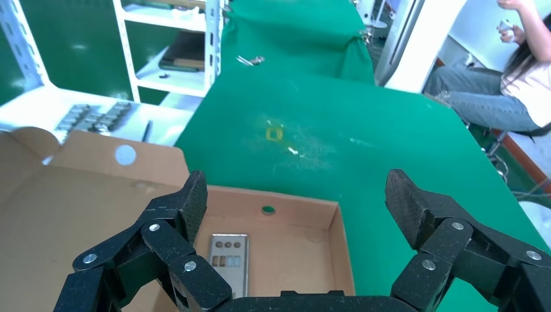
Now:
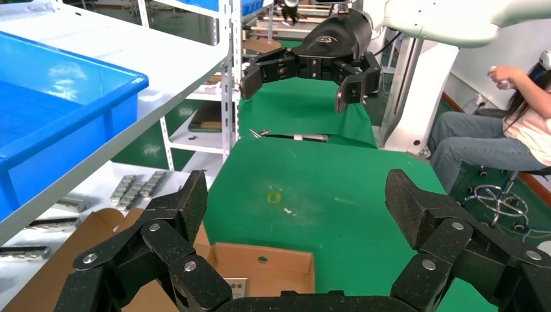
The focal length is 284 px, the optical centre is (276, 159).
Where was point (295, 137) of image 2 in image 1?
hidden
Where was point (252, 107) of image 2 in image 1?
[237, 39]
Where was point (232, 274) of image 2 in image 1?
[226, 229]
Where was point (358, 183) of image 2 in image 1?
[376, 124]
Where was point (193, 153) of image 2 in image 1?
[167, 93]
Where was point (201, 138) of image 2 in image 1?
[175, 77]
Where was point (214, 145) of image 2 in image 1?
[191, 86]
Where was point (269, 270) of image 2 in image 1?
[276, 224]
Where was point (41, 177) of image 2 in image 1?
out of view
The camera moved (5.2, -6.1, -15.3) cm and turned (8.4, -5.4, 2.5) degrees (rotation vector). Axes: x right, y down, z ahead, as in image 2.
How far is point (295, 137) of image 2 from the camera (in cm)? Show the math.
In image 1: hidden, so can't triangulate
Estimated depth ≈ 142.5 cm
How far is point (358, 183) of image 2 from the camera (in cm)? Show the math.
In image 1: (376, 124)
Lens distortion: small
With the camera's turn undone = (376, 124) rotated by (-8.4, 5.4, -2.5) degrees = (405, 160)
Shift in x = 405 - 358 = 47 px
Pixels from centre = 405 - 276 = 129 px
Depth = (focal length · move right - pixels from centre · move ahead) / shift = (284 · 5.2 - 129 · (-15.3)) / 47 = (1476.8 - (-1973.7)) / 47 = 3450.5 / 47 = 73.4 cm
